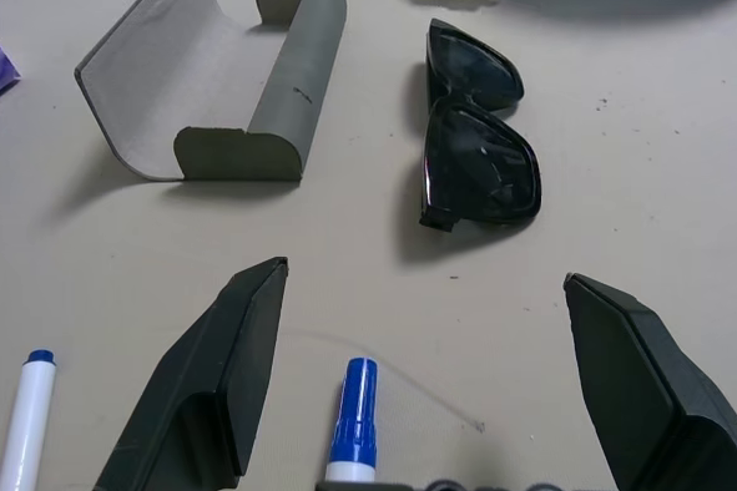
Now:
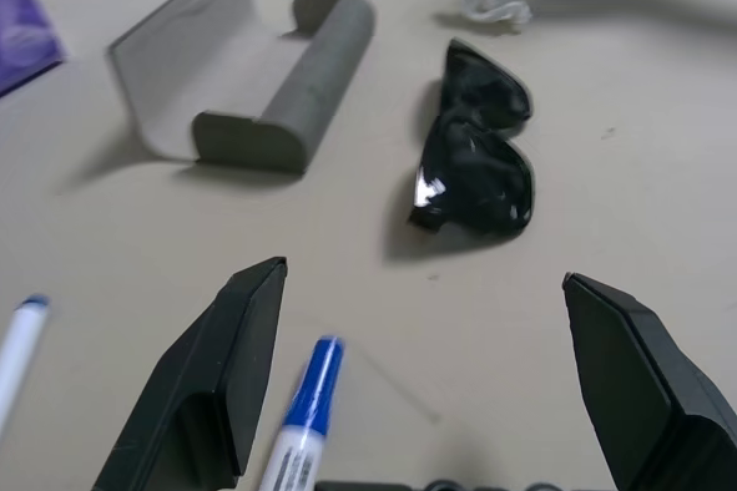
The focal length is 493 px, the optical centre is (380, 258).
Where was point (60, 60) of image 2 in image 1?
[11, 82]
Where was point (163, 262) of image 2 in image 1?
[168, 294]
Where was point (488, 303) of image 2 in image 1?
[512, 299]
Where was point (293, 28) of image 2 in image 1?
[260, 20]
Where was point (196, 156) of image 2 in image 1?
[181, 175]
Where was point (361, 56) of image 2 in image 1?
[337, 46]
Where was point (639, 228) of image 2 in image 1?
[650, 202]
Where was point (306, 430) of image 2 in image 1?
[355, 460]
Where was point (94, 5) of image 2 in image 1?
[39, 15]
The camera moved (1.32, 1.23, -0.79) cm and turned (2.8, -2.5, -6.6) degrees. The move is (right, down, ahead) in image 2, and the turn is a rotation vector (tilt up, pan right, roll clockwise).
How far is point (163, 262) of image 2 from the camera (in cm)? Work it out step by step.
Match in image 1: (168, 294)
Lens distortion: small
Without the rotation = (168, 294) rotated by (-2.8, 2.5, 6.6) degrees = (188, 294)
Disparity in y = 294 − 262 = 32 px
Pixels from centre = 294 − 258 = 36 px
Depth = (focal length × move down − pixels from centre × move ahead) ÷ disparity = (493 × 1.23 − 36 × (-0.79)) ÷ 32 = (606.39 − (-28.44)) ÷ 32 = 634.83 ÷ 32 = 19.8 cm
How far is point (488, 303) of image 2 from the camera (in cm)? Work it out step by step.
Match in image 1: (512, 299)
Lens distortion: small
Without the rotation = (512, 299) rotated by (-2.8, 2.5, 6.6) degrees = (529, 340)
Disparity in x = 529 − 488 = 41 px
Pixels from centre = 529 − 380 = 149 px
Depth = (focal length × move right − pixels from centre × move ahead) ÷ disparity = (493 × 1.32 − 149 × (-0.79)) ÷ 41 = (650.76 − (-117.71)) ÷ 41 = 768.47 ÷ 41 = 18.7 cm
